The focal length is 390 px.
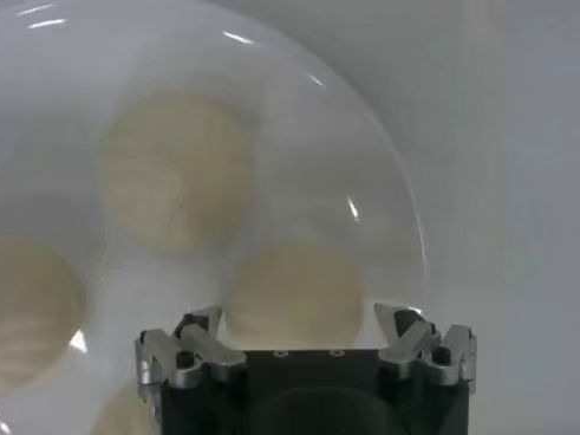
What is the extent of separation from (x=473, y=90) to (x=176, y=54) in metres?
0.198

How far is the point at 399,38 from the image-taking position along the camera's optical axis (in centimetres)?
25.6

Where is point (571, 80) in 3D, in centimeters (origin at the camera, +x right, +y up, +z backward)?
(21.0, 10.2, -29.4)

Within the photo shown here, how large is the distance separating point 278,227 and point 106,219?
0.317 feet

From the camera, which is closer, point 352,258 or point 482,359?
point 352,258

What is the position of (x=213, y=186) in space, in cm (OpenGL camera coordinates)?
(-4.4, 1.8, -22.2)

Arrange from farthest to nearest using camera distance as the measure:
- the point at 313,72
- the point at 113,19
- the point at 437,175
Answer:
the point at 437,175 > the point at 313,72 > the point at 113,19

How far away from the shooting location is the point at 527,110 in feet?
0.933

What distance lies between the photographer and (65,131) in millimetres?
201

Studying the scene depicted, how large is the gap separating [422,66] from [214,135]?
0.483 ft

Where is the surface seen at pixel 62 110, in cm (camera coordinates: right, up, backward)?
(-11.8, 5.5, -19.9)

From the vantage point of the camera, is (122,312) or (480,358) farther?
(480,358)

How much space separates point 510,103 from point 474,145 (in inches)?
1.72

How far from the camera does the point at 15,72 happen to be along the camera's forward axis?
0.621 ft

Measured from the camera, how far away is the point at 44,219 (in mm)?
201

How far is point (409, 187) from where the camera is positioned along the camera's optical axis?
10.13 inches

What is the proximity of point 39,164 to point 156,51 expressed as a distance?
0.085m

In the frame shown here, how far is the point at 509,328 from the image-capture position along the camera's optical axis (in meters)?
0.288

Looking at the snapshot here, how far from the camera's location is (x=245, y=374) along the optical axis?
14.8 centimetres

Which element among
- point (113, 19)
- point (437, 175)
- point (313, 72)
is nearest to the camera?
point (113, 19)

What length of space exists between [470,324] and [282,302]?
0.137 m

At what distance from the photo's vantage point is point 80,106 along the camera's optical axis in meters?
0.200
